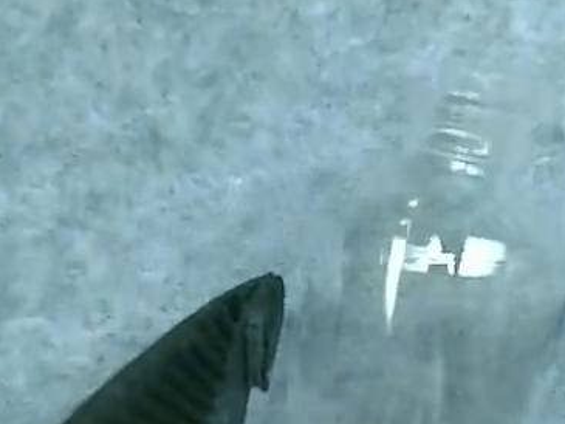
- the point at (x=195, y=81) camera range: 11.9 cm.
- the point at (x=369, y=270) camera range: 13.1 cm.
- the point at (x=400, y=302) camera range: 13.3 cm.
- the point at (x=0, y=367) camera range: 14.0 cm.
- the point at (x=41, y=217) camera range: 12.9 cm.
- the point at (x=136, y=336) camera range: 13.7 cm.
